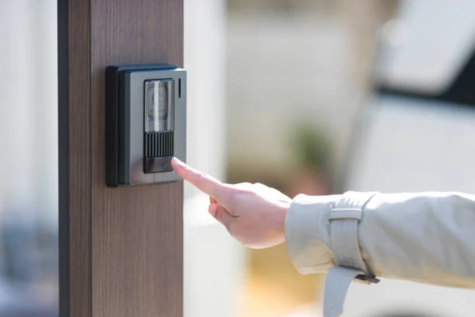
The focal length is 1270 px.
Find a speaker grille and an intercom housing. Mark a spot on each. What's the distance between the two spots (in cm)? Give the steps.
Speaker grille: pixel (158, 144), depth ≈ 182.3 cm
Intercom housing: pixel (144, 123), depth ≈ 179.8 cm
Offset across the image ≈ 3.5 cm
Depth offset = 182.3 - 179.8 = 2.5 cm
Distance = √(offset across the image² + depth offset²) = √(3.5² + 2.5²) = 4.3 cm
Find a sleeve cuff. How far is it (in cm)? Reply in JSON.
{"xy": [310, 233], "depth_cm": 178.9}
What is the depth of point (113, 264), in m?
1.806
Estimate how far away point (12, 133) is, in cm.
230.0
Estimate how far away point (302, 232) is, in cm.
179.3
